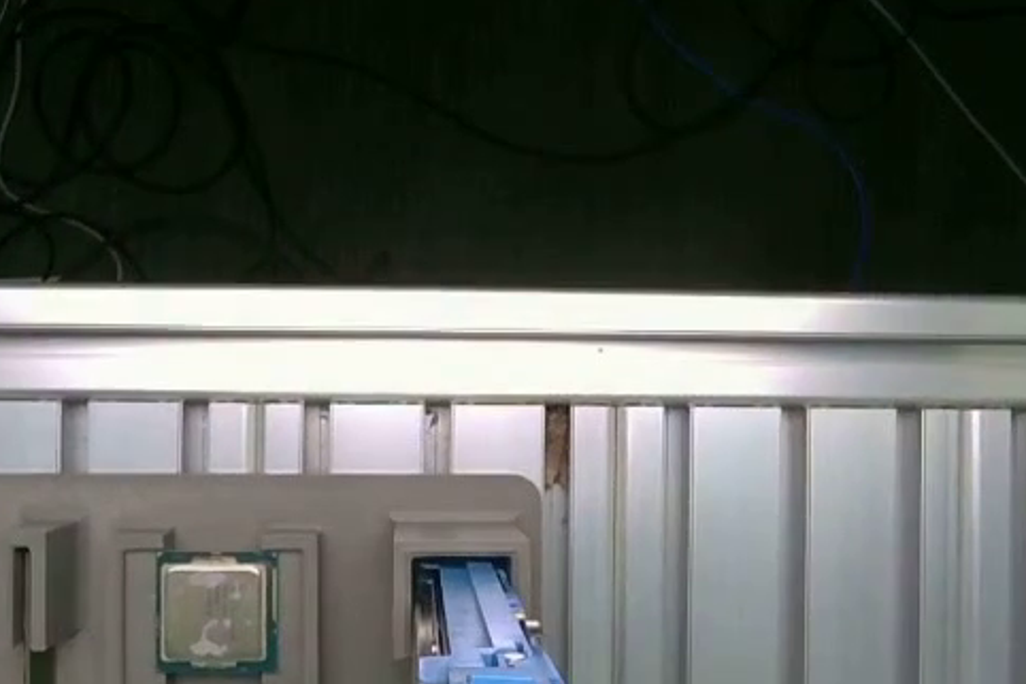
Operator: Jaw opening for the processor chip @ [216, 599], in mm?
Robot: 36 mm
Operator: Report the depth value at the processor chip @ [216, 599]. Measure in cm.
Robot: 25.5 cm
